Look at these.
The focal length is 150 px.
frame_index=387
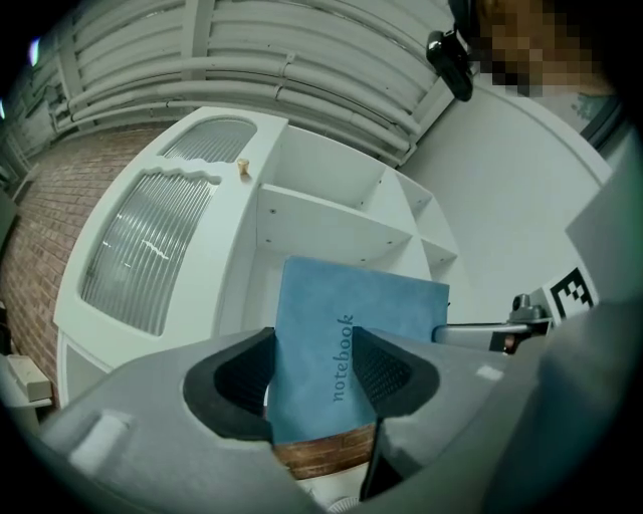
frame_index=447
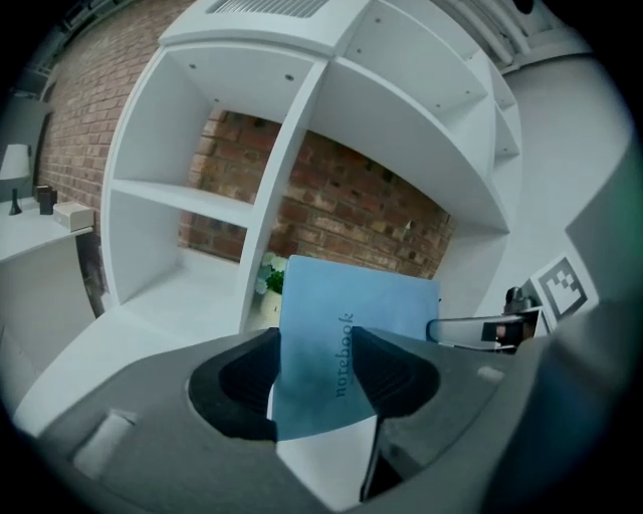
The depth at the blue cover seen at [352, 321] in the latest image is 10 cm.
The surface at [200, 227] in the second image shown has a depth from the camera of 42 cm.
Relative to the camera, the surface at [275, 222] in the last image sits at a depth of 46 cm.
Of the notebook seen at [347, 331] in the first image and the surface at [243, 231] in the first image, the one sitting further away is the surface at [243, 231] in the first image.
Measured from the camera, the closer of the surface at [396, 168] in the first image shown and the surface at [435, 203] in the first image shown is the surface at [435, 203] in the first image shown.
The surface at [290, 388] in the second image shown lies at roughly 8 cm from the camera.
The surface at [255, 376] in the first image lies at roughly 8 cm from the camera.
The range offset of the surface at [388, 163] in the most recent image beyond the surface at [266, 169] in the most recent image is 22 cm.
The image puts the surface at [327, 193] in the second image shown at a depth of 46 cm.
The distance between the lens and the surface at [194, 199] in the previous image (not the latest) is 19 cm.
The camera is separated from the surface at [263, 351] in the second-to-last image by 9 cm.
